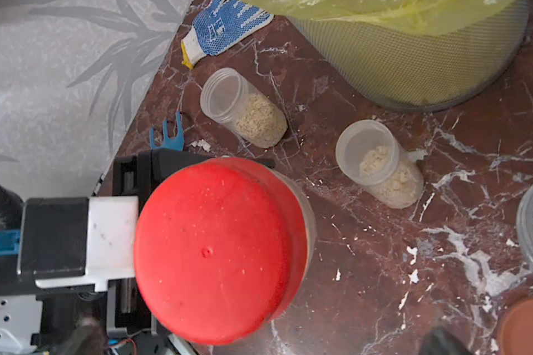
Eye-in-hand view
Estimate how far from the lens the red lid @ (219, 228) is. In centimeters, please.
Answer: 14.1 cm
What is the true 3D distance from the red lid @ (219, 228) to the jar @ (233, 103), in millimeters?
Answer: 318 mm
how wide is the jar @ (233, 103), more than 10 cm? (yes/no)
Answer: no
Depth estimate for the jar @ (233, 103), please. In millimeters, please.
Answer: 453 mm
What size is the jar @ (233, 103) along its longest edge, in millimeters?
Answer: 127 mm
